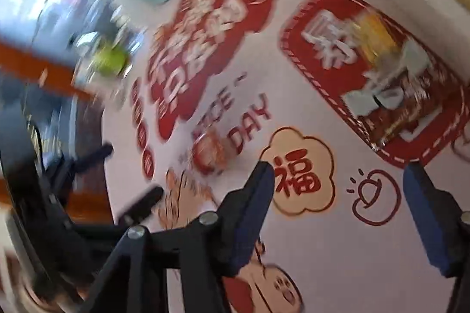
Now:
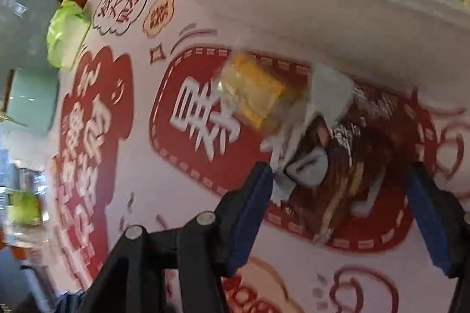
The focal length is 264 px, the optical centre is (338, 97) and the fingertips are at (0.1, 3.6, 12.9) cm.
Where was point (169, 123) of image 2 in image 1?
[300, 34]
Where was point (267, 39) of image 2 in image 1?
[394, 10]
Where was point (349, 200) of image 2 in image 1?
[402, 127]
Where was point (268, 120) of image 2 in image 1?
[375, 59]
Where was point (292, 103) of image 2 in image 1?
[395, 55]
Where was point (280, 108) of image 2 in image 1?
[387, 55]
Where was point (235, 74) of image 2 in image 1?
[366, 23]
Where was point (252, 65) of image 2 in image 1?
[380, 22]
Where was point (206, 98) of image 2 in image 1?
[337, 29]
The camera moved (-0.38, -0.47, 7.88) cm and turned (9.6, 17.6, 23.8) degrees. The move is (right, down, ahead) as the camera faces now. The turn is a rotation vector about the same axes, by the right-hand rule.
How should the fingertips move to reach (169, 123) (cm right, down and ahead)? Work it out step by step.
In image 1: (300, 34)
Lens distortion: too large to triangulate
Depth by eye ≈ 17.3 cm
Right of the camera ≈ -13.0 cm
Down from the camera ≈ 2.0 cm
Offset = (right, down, depth) - fingertips = (-13.0, 2.0, 17.3) - (0.1, 3.6, 12.9) = (-13.1, -1.6, 4.4) cm
If I closed now, would that point be between the fingertips? no
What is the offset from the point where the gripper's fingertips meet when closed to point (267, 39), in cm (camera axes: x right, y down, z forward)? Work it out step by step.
In image 1: (394, 10)
Lens distortion: too large to triangulate
Depth by eye ≈ 16.6 cm
Right of the camera ≈ -4.6 cm
Down from the camera ≈ -3.8 cm
Offset = (right, down, depth) - fingertips = (-4.6, -3.8, 16.6) - (0.1, 3.6, 12.9) = (-4.7, -7.4, 3.7) cm
If I closed now, would that point be between the fingertips? no
